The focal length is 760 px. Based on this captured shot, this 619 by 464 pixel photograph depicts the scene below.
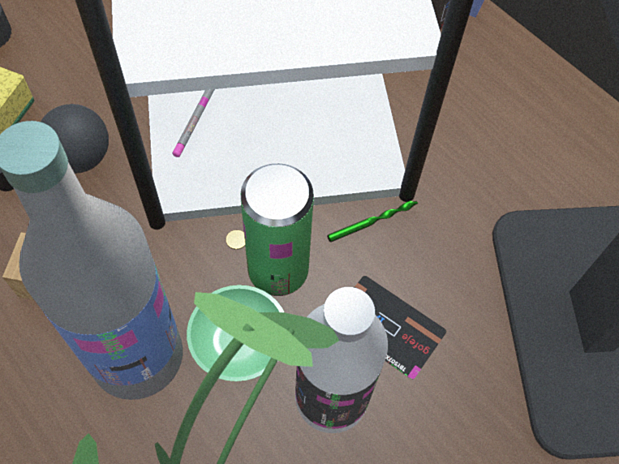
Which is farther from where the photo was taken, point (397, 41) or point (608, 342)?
point (608, 342)

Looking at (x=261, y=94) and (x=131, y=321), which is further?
(x=261, y=94)

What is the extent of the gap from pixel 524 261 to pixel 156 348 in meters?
0.326

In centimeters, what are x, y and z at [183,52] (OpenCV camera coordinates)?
(-8.7, -12.4, 52.3)

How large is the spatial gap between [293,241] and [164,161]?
193 millimetres

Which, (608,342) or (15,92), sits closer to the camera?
(608,342)

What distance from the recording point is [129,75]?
0.512 meters

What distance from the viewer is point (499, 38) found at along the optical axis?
794 mm

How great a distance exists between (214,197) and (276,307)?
4.79 inches

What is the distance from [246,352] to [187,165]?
7.22 inches

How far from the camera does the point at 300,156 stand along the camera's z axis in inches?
27.56

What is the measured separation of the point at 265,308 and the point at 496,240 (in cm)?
21.4

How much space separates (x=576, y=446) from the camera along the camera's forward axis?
588mm

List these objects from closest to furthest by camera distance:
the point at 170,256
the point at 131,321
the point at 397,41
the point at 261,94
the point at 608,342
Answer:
1. the point at 131,321
2. the point at 397,41
3. the point at 608,342
4. the point at 170,256
5. the point at 261,94

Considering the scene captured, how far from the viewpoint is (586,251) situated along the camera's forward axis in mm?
669

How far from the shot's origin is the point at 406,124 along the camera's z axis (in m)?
0.739

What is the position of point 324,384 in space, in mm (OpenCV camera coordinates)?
(10, 98, 487)

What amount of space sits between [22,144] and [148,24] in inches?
8.13

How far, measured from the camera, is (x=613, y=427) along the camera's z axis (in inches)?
23.47

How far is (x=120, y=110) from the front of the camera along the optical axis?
52.2cm

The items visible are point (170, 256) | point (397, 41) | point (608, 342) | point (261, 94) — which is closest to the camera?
point (397, 41)

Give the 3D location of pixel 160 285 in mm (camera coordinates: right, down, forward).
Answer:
(-100, 36, 510)

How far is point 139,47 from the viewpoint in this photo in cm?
52.4
